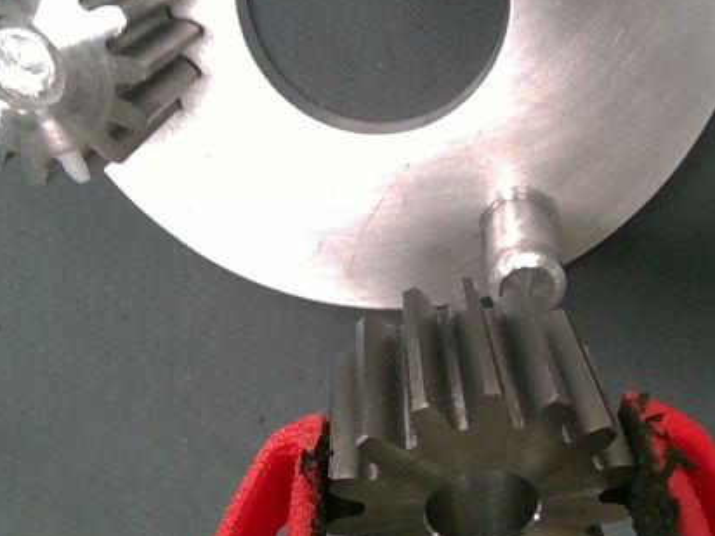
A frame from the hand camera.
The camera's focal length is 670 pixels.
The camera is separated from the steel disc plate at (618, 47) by 12.0 centimetres.
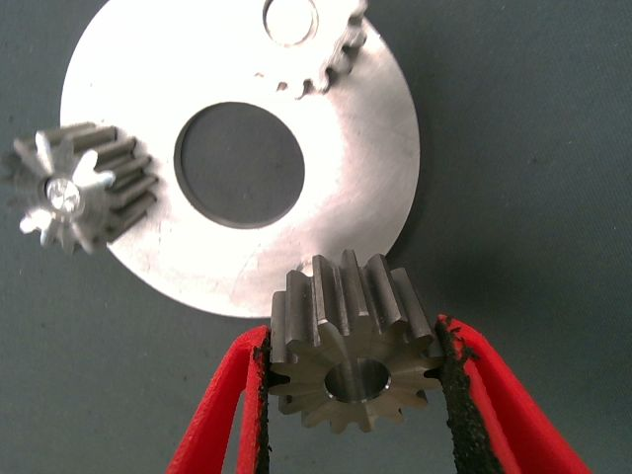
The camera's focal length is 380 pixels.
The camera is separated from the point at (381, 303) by 8.7 centimetres.
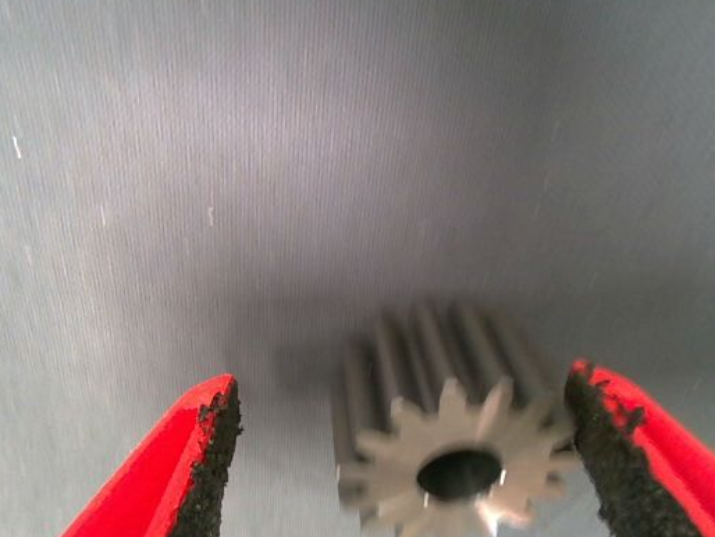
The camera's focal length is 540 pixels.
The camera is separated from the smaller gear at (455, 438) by 8.9 centimetres.
